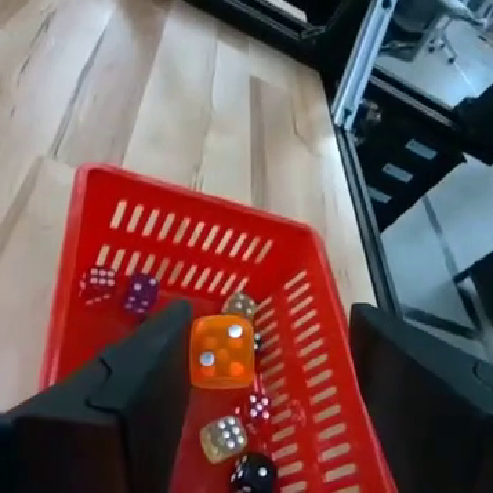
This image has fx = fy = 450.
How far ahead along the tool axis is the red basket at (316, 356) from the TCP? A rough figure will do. 6 centimeters
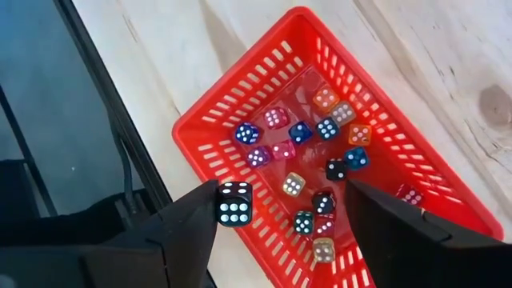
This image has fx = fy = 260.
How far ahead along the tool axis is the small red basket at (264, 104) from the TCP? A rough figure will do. 11 centimeters
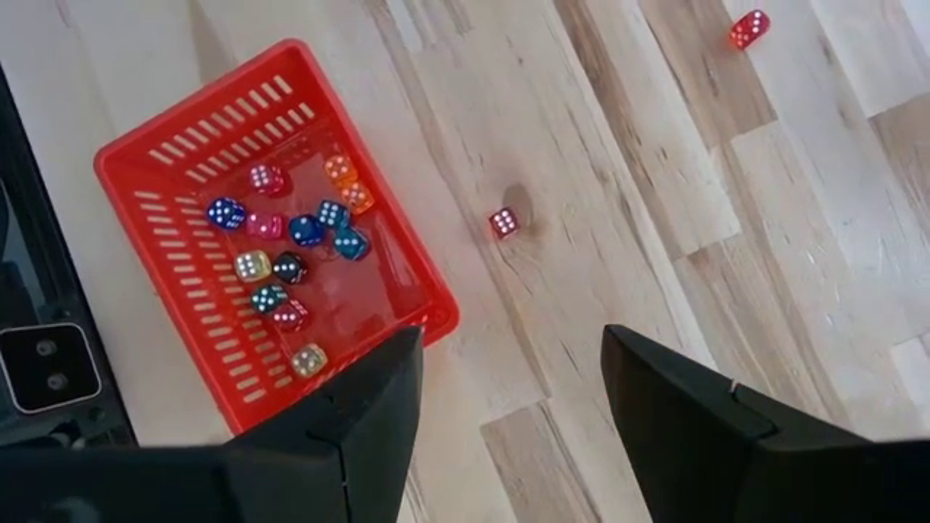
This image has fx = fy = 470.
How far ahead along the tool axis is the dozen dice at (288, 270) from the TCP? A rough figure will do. 14 centimeters
